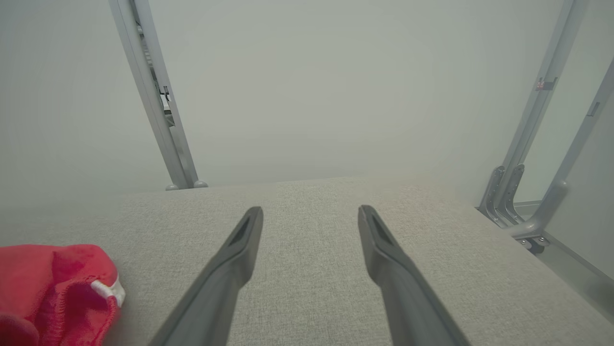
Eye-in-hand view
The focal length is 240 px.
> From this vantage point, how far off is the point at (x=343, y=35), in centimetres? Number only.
53.3
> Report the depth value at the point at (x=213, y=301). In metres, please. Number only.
0.065
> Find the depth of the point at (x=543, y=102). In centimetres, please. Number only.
61.8
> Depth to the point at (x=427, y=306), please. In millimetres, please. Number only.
60
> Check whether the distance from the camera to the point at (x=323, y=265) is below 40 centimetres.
yes
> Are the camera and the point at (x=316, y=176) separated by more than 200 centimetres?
no
